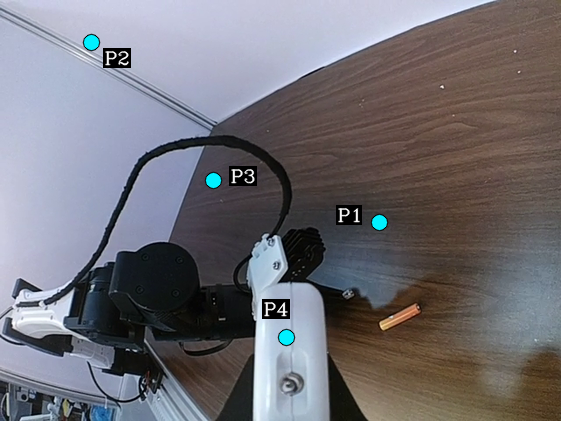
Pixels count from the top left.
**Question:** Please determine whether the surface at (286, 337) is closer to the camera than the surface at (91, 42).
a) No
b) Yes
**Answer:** b)

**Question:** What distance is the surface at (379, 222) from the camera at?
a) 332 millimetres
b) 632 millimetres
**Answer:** a)

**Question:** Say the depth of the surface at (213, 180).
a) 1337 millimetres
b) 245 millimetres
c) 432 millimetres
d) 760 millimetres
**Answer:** d)

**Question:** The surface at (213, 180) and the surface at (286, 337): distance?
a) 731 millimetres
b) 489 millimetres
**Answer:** a)

